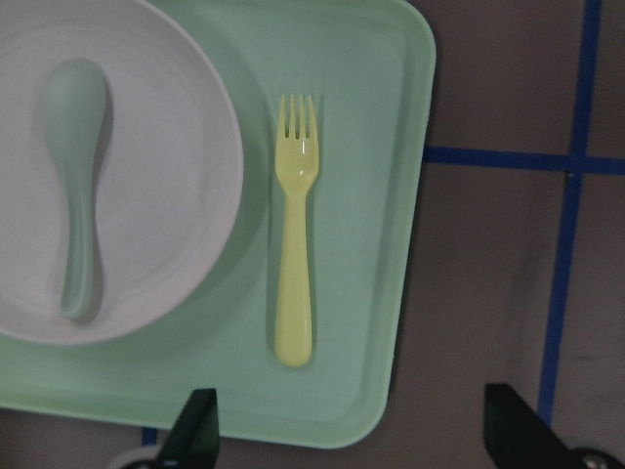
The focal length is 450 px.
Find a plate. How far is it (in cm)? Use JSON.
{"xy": [170, 165], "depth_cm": 26.6}
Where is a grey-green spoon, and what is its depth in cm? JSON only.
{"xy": [74, 93], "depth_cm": 25.1}
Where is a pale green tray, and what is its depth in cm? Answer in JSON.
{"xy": [361, 54], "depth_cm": 26.4}
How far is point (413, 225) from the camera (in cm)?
27.1
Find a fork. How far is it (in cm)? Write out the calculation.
Location: (296, 144)
Edges: (296, 122), (296, 366)
Apparent span = 366 - 122 = 244 px
Real span ≈ 14.4 cm
Depth = focal length · real span / apparent span = 450 · 14.4 / 244 = 26.6 cm
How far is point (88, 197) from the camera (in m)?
0.261
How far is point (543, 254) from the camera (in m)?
0.271
